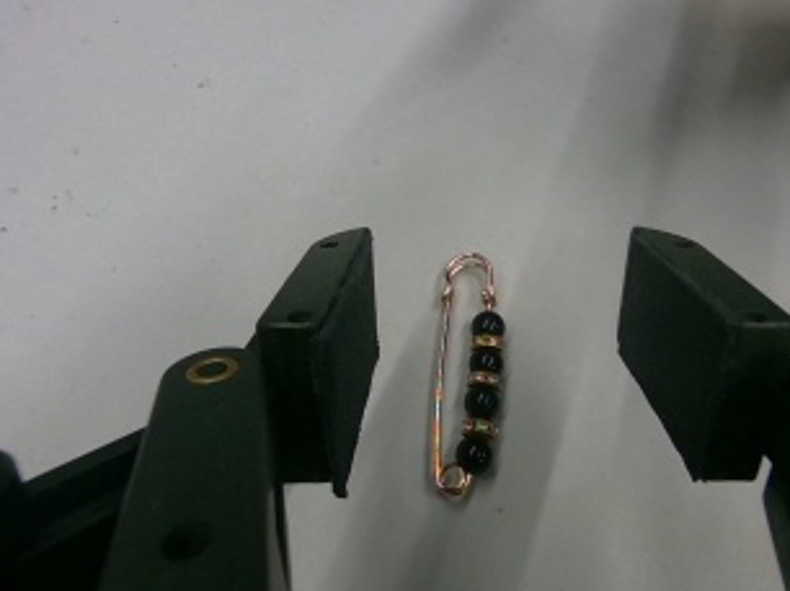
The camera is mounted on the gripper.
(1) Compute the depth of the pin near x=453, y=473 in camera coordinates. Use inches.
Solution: about 4.4 inches
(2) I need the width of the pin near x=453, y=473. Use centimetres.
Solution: about 1.4 centimetres
